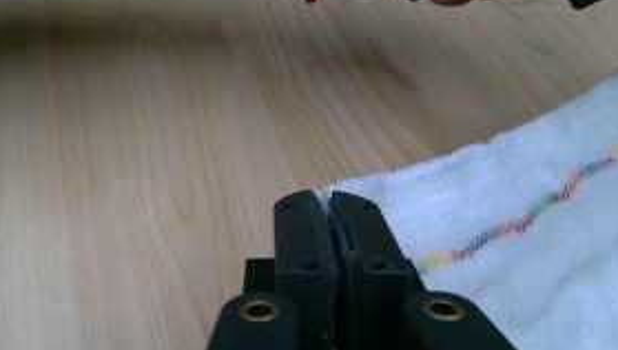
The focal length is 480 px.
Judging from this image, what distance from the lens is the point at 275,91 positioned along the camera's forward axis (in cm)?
23.3

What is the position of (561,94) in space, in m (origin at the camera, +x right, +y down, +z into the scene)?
(0.140, -0.045, 0.277)

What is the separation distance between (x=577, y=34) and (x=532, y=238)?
0.19 metres

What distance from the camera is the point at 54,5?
237 millimetres

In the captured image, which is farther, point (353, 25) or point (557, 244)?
point (353, 25)

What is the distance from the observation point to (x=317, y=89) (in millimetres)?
239

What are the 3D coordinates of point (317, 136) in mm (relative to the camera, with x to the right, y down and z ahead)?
(4, -17, 222)

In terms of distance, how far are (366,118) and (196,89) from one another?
0.08 m

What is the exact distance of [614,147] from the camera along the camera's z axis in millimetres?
205

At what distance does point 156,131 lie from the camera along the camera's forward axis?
0.672ft

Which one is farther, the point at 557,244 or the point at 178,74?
the point at 178,74

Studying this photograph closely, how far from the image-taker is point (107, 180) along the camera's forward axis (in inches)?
7.34

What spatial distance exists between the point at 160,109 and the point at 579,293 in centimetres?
18.9

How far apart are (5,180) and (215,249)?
0.279 ft

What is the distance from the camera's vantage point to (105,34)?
0.762 ft

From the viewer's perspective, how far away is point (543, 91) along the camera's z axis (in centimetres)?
27.4

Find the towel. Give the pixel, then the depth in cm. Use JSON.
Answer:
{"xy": [612, 264], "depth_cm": 20.1}

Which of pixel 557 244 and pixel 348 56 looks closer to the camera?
pixel 557 244
